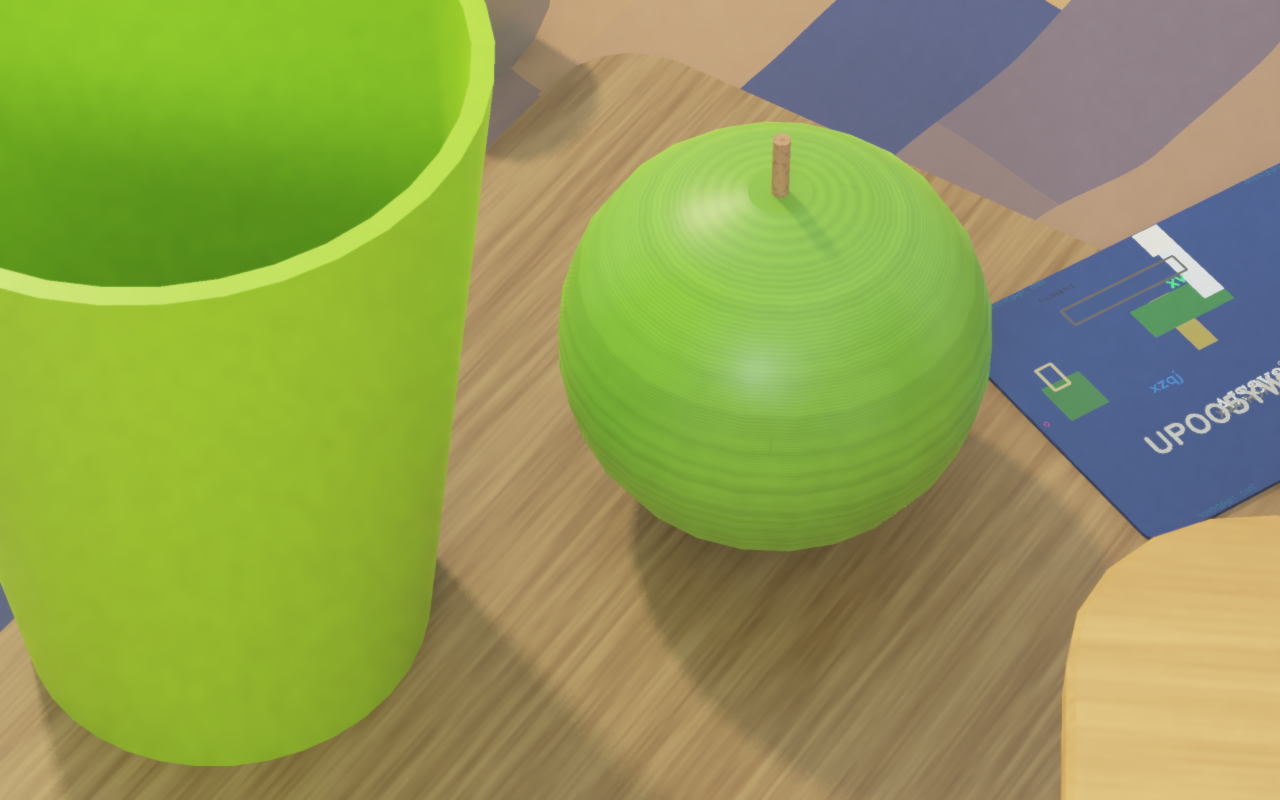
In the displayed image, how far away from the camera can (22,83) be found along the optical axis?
0.508 metres

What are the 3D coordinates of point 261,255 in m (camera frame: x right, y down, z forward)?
(-0.055, -0.021, 0.538)

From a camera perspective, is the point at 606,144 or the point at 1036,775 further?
the point at 606,144

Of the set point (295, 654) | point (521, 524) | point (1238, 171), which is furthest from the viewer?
point (1238, 171)

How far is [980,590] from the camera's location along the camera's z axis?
550mm

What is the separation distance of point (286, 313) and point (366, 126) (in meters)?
0.071

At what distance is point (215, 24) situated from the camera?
0.513 metres

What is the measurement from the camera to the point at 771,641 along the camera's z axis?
54.3cm

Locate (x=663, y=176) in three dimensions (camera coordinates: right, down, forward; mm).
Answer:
(3, -32, 531)

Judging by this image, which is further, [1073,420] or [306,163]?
[1073,420]

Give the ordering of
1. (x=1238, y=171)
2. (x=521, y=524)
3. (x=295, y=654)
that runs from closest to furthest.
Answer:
(x=295, y=654), (x=521, y=524), (x=1238, y=171)

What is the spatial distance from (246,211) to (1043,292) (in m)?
0.134

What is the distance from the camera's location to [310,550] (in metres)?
0.491

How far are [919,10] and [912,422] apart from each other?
0.137m

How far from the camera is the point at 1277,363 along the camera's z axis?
0.580 metres

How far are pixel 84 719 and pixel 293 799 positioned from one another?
3.3 centimetres

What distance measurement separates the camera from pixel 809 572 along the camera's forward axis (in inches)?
21.74

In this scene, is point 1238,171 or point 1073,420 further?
point 1238,171

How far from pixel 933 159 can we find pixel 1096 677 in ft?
0.739

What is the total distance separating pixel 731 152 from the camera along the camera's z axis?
53.1 centimetres

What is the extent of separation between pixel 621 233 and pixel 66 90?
3.18 inches

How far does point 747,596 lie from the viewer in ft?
1.801

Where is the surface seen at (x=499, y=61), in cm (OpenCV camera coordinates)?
(-2.4, -5.7, 62.5)
